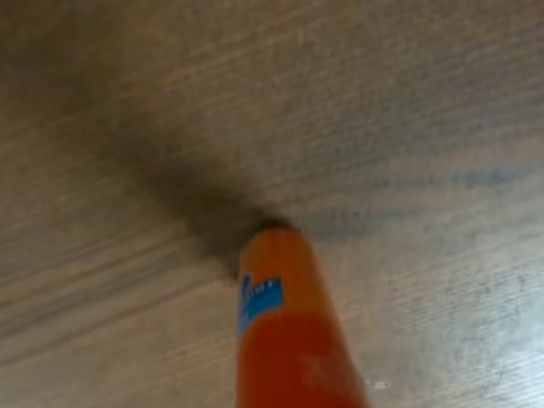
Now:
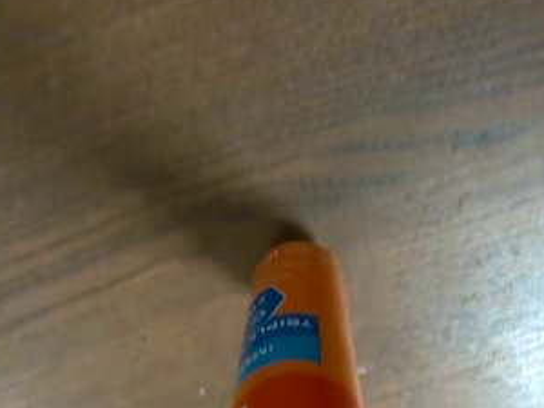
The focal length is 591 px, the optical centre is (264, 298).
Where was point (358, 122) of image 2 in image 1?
[384, 162]
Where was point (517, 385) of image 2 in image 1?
[524, 403]
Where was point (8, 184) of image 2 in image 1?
[68, 211]
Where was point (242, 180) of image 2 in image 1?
[279, 211]
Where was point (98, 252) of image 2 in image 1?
[146, 274]
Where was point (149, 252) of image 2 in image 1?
[192, 275]
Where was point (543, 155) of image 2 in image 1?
out of view
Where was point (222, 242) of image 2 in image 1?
hidden
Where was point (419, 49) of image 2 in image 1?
[440, 100]
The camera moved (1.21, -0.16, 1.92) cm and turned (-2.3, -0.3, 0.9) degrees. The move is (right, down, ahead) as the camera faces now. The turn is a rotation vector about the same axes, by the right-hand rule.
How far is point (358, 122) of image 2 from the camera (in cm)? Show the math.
In image 1: (384, 162)
Lens distortion: small
With the camera's turn undone = (384, 162) rotated by (2.3, 0.3, -0.9) degrees = (386, 135)
Parallax in x = 386 − 358 = 28 px
Pixels from centre = 386 − 264 = 122 px
Depth = (focal length × move right − pixels from centre × move ahead) / parallax = (591 × 1.21 − 122 × 1.92) / 28 = (715.11 − 234.24) / 28 = 480.87 / 28 = 17.2 cm
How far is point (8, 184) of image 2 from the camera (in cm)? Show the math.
In image 1: (68, 211)
Lens distortion: small
With the camera's turn undone = (68, 211) rotated by (2.3, 0.3, -0.9) degrees = (69, 190)
Parallax in x = 69 − 8 = 61 px
Pixels from centre = 69 − 264 = -195 px
Depth = (focal length × move right − pixels from centre × move ahead) / parallax = (591 × 1.21 − (-195) × 1.92) / 61 = (715.11 − (-374.4)) / 61 = 1089.51 / 61 = 17.9 cm
